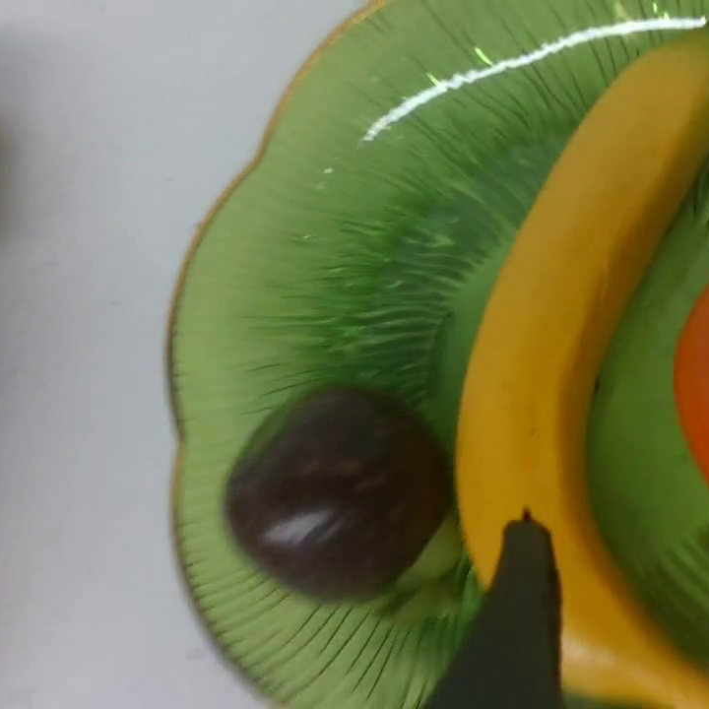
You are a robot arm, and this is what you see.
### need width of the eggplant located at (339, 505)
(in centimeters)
6.3 cm

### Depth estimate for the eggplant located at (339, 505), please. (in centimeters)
23.5 cm

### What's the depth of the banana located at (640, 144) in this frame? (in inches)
9.1 in

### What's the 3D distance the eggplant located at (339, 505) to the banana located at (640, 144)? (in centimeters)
12.2 cm

